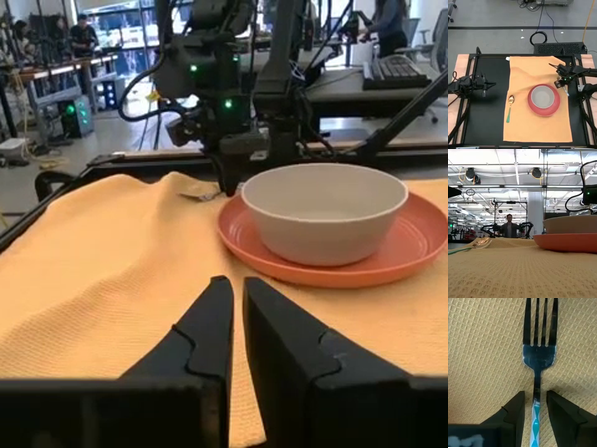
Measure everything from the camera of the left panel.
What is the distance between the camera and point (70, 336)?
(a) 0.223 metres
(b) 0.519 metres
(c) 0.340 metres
(c)
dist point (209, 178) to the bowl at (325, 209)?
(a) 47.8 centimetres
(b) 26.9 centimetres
(b)
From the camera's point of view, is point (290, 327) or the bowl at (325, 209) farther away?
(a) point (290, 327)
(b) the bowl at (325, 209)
(b)
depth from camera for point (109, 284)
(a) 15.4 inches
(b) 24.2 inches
(a)
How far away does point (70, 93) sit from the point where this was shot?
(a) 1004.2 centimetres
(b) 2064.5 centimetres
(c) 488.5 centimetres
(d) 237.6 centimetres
(c)
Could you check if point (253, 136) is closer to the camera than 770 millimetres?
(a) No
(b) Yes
(b)
